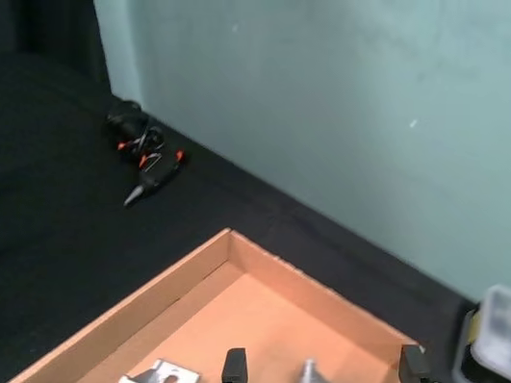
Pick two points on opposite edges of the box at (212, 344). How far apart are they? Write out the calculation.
Physical size ≈ 25.0 cm
Opposite edges: (34, 364), (386, 325)
Size in the image = sqrt((386 - 34)^2 + (364 - 325)^2) = 354 px
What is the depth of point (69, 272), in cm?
33.5
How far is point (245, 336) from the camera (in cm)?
32.2
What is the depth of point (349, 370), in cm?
31.6
